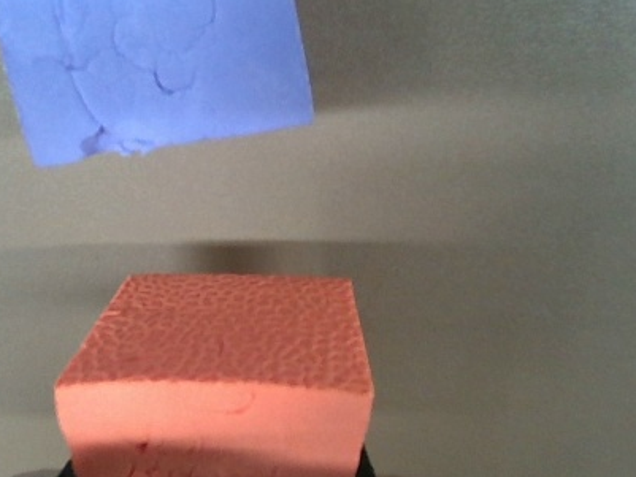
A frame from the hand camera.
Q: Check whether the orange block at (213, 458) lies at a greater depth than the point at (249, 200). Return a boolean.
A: false
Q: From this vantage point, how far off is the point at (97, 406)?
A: Around 108 millimeters.
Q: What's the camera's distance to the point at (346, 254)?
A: About 200 millimeters.
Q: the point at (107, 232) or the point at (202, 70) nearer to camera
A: The point at (202, 70) is in front.
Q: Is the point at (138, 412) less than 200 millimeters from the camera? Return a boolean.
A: true
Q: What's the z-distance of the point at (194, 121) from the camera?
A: Approximately 124 millimeters.
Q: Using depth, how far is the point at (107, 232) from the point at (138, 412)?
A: I get 97 millimeters.
